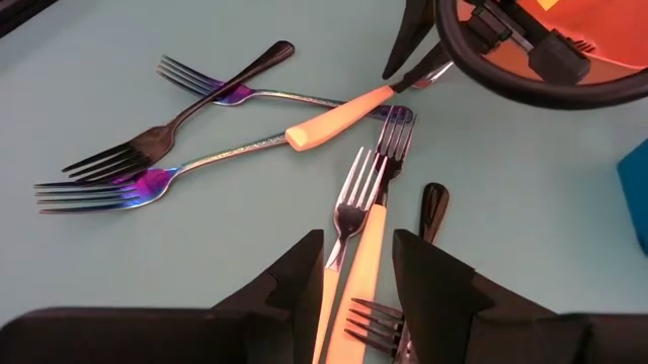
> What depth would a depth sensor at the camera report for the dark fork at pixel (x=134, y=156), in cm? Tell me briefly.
21.4 centimetres from the camera.
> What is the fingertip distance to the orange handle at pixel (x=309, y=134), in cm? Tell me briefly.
It's 14.1 centimetres.
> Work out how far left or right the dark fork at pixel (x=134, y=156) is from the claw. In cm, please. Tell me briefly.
Roughly 13.7 centimetres to the left for the dark fork at pixel (x=134, y=156).
